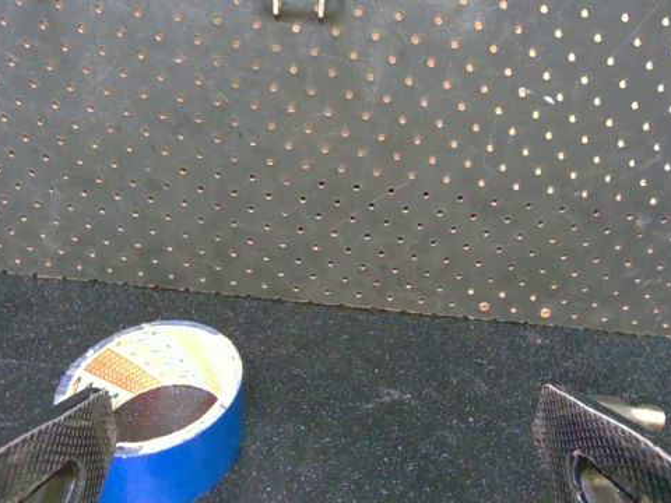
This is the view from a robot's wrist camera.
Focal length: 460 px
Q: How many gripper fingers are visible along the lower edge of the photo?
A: Two gripper fingers are visible.
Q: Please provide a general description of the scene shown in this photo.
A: A roll of blue tape rests on a dark, speckled surface in front of a grey panel covered with rows of small holes. The textured fingers of a gripper are visible at the lower left and lower right edges. A shiny, metallic-looking object is partly visible behind the right finger.
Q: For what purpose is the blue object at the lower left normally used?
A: It is a roll of tape, which is normally used for sticking, sealing or marking things.
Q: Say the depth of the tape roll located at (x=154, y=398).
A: Estimated at 0.280 meters.
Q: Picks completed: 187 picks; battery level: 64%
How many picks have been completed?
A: 187 picks
